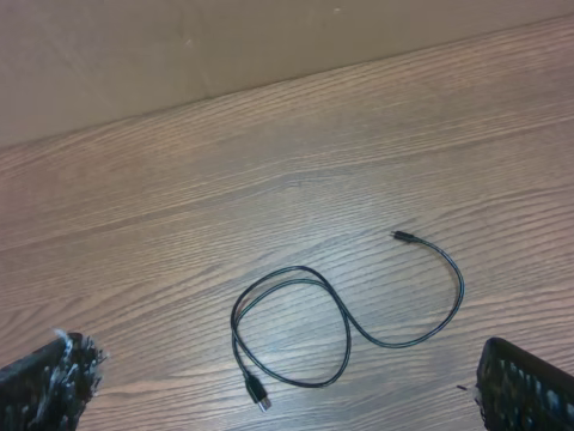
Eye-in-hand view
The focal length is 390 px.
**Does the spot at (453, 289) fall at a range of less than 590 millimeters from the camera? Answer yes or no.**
Yes

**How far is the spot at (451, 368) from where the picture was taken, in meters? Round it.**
Approximately 0.44 meters

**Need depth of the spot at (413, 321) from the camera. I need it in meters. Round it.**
Approximately 0.46 meters

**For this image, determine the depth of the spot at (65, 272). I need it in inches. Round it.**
Approximately 21 inches

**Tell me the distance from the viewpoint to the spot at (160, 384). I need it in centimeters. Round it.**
Approximately 47 centimeters

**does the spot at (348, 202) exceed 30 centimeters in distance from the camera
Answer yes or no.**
Yes

